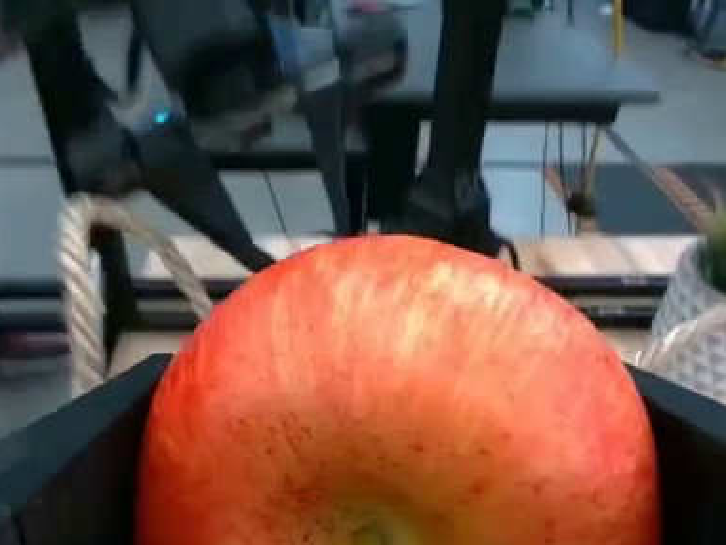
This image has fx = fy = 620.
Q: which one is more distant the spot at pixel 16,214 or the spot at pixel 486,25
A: The spot at pixel 16,214.
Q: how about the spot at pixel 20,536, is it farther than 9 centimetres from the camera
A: No.
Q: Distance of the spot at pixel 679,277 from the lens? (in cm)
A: Looks like 60.9 centimetres.
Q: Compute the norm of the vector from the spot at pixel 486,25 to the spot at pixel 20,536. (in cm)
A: Around 52.2 centimetres, point to point.
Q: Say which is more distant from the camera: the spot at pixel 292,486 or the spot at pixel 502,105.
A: It would be the spot at pixel 502,105.
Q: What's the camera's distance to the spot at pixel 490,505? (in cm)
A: I'd say 7.1 centimetres.
